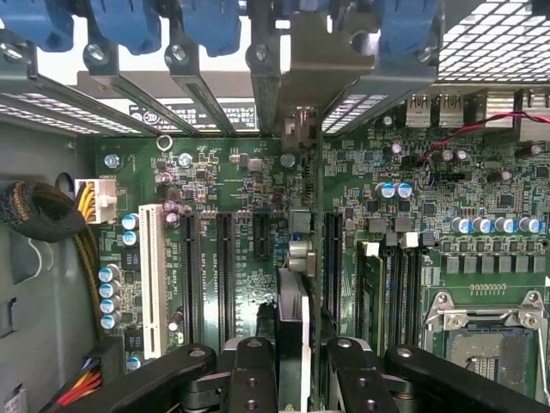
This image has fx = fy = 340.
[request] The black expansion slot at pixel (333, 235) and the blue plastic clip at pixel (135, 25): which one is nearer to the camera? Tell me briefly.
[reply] Looks like the blue plastic clip.
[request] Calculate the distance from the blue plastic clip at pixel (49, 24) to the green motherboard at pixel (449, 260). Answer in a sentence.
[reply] That's roughly 8.0 inches.
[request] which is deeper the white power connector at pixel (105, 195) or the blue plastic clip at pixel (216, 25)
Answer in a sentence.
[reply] The white power connector, it's more distant.
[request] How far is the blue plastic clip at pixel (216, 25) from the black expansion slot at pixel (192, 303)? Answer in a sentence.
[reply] That's roughly 6.3 inches.
